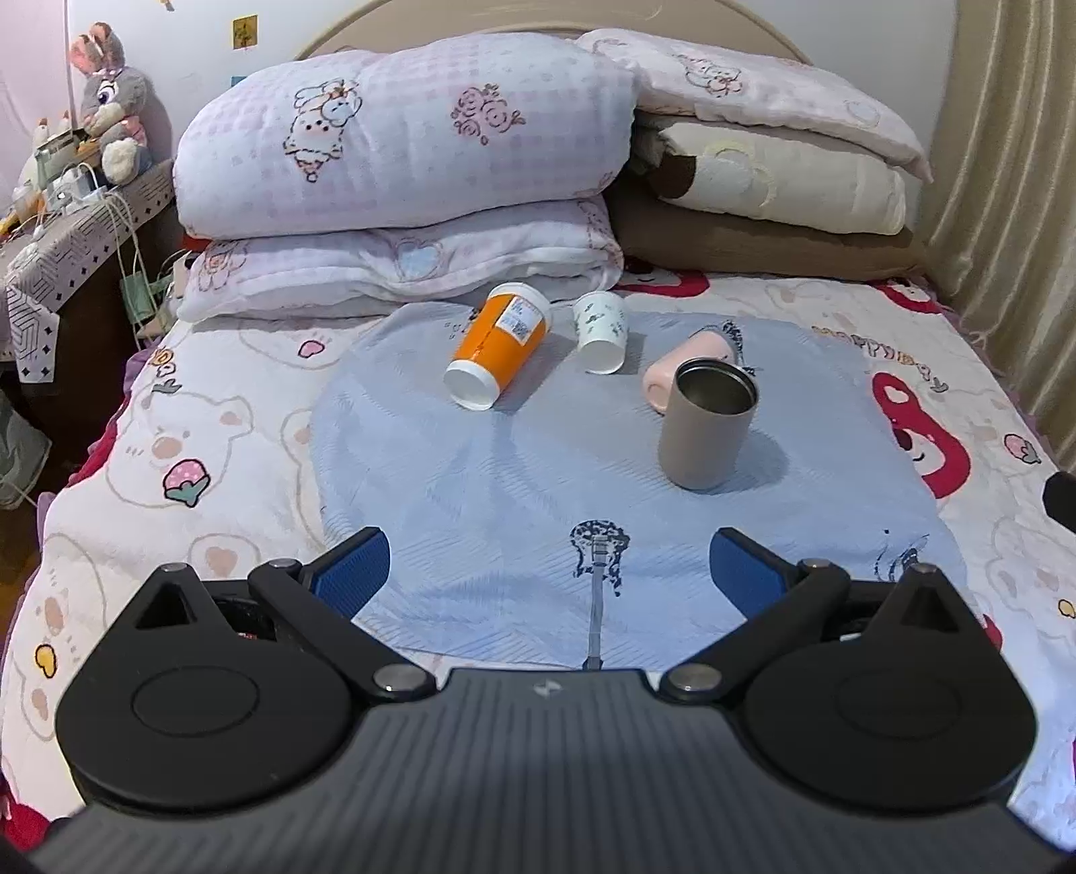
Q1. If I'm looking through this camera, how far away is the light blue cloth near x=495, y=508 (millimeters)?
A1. 444 mm

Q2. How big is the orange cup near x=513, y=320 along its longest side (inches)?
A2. 6.2 in

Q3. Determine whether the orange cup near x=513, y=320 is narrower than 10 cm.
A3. yep

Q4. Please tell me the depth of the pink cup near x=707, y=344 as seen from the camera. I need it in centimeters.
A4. 53.0 cm

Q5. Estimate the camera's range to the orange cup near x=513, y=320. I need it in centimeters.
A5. 53.8 cm

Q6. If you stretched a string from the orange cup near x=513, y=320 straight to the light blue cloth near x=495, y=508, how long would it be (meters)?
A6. 0.209 m

